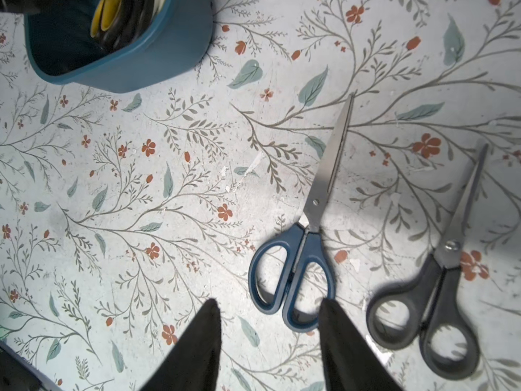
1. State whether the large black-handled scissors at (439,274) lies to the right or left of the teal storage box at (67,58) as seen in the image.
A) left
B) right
B
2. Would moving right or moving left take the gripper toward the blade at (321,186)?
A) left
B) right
B
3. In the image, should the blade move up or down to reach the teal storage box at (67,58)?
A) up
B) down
A
